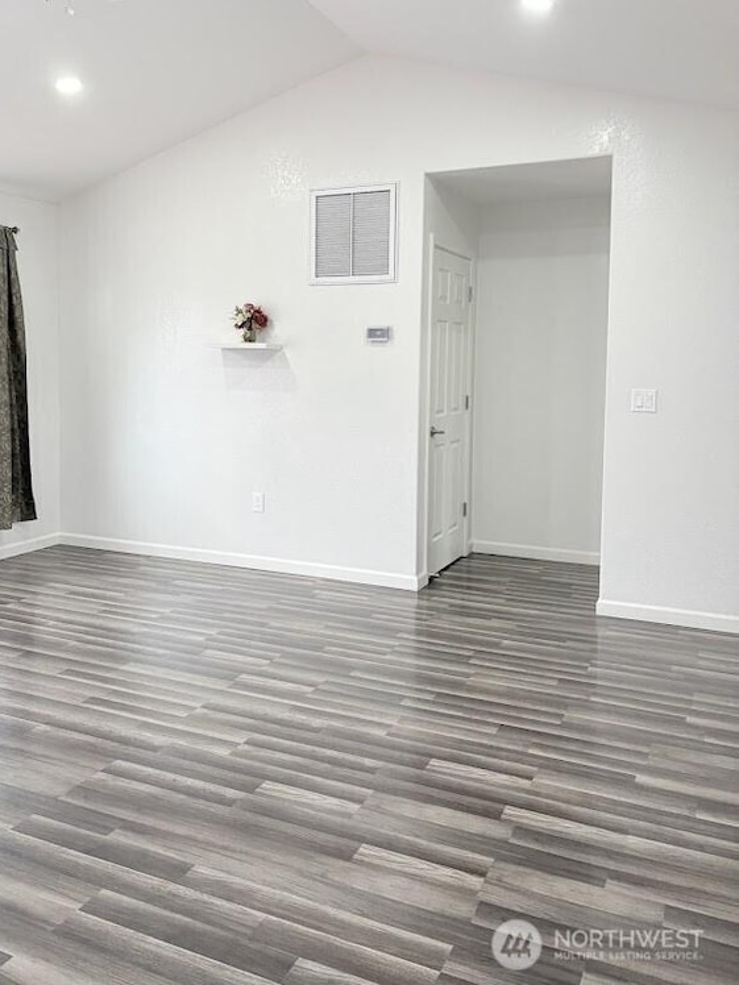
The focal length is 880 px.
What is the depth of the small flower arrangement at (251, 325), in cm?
568.8
